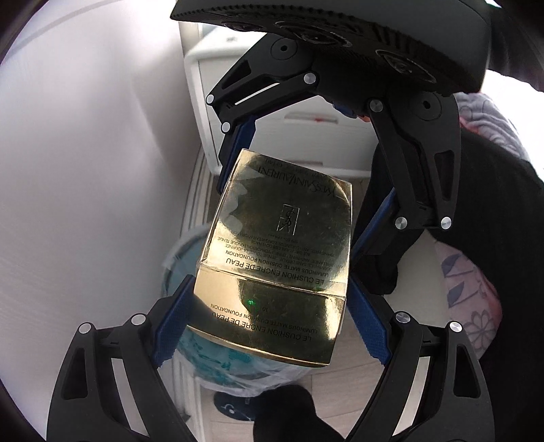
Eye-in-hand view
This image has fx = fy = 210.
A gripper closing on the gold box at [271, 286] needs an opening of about seven centimetres.
